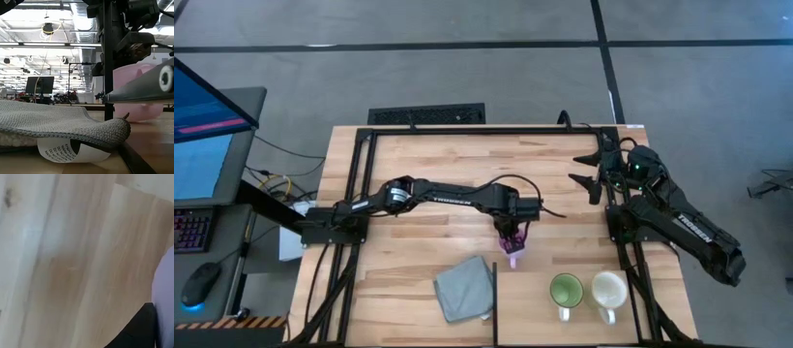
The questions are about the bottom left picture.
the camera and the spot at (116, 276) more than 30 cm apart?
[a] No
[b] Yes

[a] No

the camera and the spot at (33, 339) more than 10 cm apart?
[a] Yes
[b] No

[a] Yes

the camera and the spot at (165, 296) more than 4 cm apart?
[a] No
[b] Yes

[b] Yes

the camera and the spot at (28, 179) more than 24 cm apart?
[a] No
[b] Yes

[a] No

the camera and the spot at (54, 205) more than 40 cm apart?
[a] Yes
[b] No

[b] No

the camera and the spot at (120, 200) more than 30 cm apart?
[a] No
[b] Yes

[a] No

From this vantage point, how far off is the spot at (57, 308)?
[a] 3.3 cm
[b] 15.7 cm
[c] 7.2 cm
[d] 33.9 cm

[b] 15.7 cm

